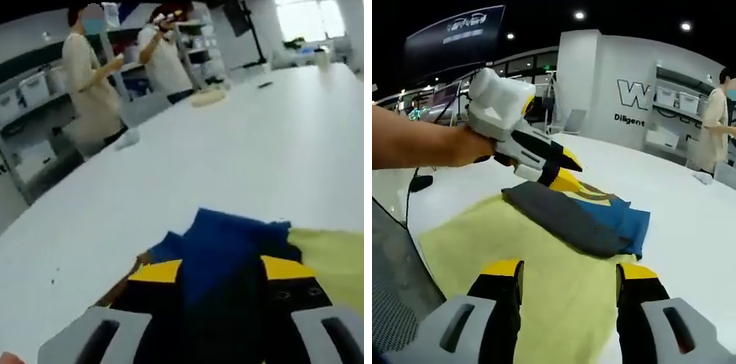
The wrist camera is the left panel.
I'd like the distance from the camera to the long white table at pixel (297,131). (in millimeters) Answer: 475 millimeters
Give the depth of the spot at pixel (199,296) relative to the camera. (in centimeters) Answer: 22.4 centimeters
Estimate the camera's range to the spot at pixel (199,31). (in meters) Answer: 3.855 meters
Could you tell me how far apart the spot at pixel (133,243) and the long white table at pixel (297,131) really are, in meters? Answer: 0.450 meters
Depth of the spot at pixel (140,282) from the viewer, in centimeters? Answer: 8.5 centimeters
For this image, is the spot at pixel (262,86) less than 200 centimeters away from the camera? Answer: Yes
